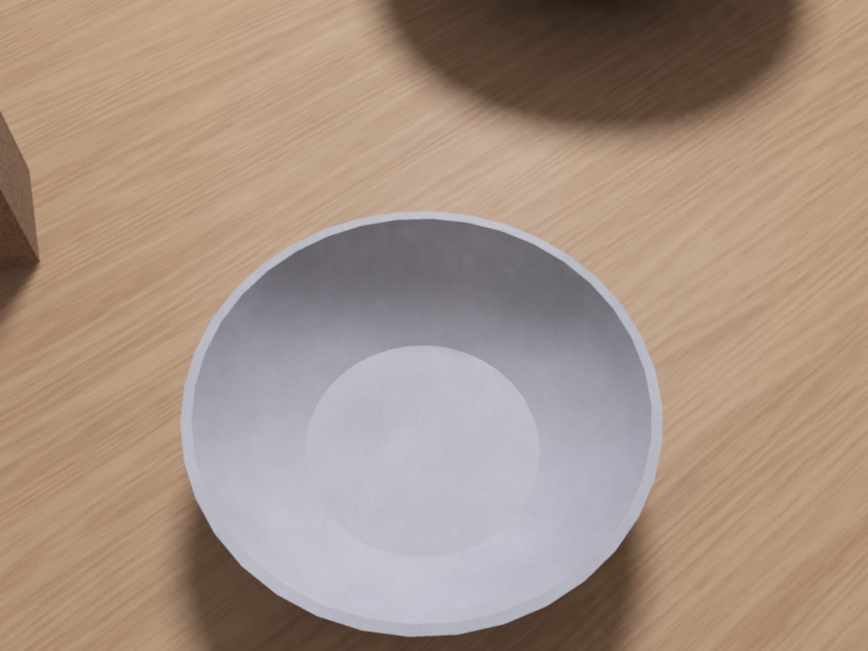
How much distance lies between pixel (365, 532) and the bowl at (421, 424), point to point?
a: 3.9 centimetres
b: 8.4 centimetres
a
Check whether the distance from the camera to pixel (365, 532) is below 40 centimetres.
a: No
b: Yes
b
If I'm looking through this camera, how far away is the bowl at (421, 424)?
a: 63.3 centimetres
b: 30.5 centimetres
c: 131.4 centimetres
b
How far from the camera would you say pixel (98, 437) is?
a: 30.6 centimetres
b: 219.8 centimetres
c: 59.0 centimetres
d: 113.9 centimetres
a
Work out how far pixel (3, 172) is from pixel (525, 495).
a: 30.3 centimetres
b: 46.1 centimetres
c: 19.9 centimetres
c
